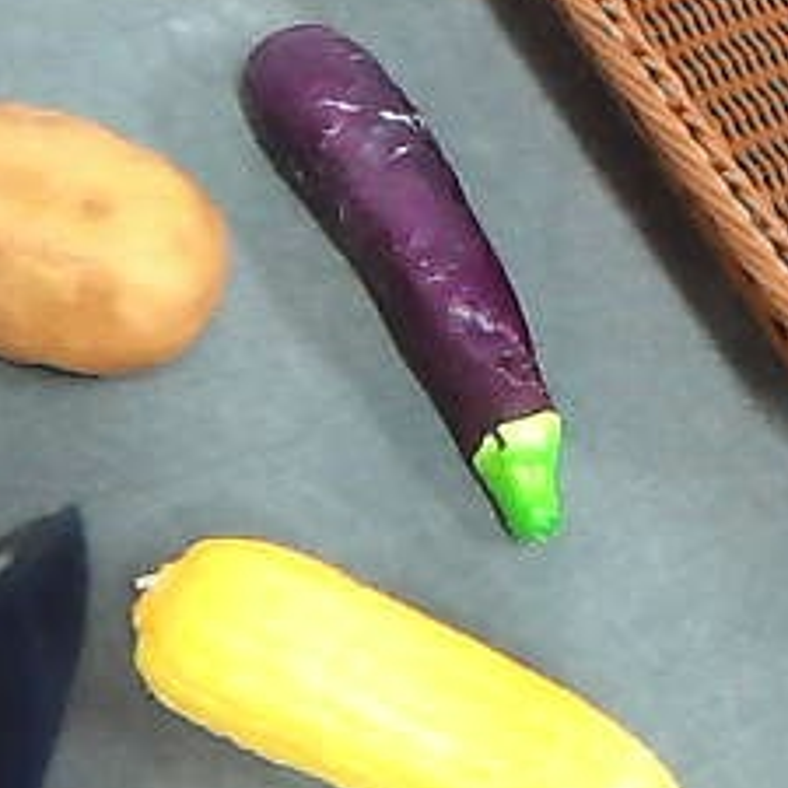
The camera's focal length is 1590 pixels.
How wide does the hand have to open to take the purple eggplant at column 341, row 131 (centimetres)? 3.5 centimetres
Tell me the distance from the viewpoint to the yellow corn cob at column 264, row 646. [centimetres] 34.4 centimetres
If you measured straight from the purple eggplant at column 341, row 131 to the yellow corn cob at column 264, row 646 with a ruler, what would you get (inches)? 6.0 inches
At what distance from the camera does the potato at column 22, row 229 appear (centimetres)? 38.0 centimetres
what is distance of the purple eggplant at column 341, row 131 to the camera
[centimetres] 44.3 centimetres
